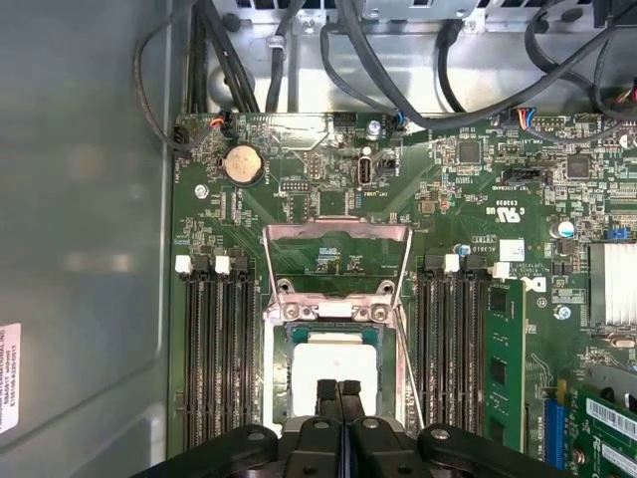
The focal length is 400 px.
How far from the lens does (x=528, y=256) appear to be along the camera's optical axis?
21.0 cm

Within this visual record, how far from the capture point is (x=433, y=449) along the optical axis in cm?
10.2

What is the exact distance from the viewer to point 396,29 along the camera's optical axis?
0.231 meters

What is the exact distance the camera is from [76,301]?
141mm

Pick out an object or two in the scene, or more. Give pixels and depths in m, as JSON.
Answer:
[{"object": "green circuit board", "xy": [448, 189], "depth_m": 0.213}, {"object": "cpu cover", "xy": [335, 232], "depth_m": 0.214}]

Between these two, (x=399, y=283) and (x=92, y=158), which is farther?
(x=399, y=283)

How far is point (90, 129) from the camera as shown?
5.84 inches

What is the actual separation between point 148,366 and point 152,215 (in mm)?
76

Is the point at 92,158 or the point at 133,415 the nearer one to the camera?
the point at 92,158

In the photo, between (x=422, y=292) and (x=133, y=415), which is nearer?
(x=133, y=415)

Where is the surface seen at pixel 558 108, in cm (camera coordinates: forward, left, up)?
(22.4, -13.9, 7.7)

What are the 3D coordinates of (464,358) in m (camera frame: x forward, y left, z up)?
(0.206, -0.078, -0.060)

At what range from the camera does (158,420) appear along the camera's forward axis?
209 millimetres

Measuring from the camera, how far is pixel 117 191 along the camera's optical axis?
0.553 feet

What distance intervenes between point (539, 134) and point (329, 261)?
12.4cm

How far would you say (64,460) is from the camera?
135 millimetres

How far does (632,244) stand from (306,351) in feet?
0.581

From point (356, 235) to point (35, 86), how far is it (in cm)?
14.8
